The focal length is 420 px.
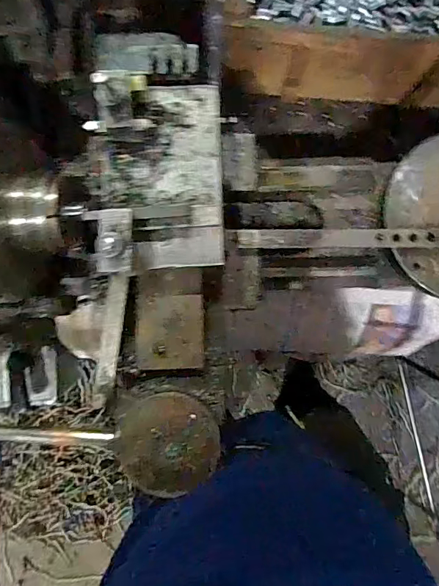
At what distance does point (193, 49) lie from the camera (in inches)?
16.46

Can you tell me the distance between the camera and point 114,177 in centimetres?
40.1

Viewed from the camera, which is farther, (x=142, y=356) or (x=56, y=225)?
(x=142, y=356)

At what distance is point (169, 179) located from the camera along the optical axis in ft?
1.327

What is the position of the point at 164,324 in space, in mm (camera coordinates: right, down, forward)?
(-58, 32, 449)

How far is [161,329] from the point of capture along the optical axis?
449 millimetres

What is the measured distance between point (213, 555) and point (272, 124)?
520 mm

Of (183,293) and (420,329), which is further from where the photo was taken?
(420,329)

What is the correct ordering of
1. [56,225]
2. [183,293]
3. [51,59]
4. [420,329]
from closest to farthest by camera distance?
[56,225] → [183,293] → [51,59] → [420,329]

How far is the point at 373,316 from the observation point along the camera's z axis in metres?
0.579

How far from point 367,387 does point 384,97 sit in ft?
3.215

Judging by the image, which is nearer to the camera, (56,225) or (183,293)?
(56,225)

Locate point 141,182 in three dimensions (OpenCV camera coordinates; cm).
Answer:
(-7.5, -10.7, 40.2)

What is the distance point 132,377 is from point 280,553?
0.211 metres

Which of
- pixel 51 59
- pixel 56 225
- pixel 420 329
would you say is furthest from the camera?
pixel 420 329

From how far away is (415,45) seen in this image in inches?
17.91

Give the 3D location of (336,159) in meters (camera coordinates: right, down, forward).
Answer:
(0.136, -0.155, 0.474)

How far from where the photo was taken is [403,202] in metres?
0.459

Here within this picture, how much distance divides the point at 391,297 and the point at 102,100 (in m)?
0.427

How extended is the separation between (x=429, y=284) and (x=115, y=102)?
371 millimetres

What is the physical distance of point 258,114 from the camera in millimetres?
585

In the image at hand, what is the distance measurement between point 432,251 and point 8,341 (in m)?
0.581

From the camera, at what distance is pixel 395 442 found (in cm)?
131.1
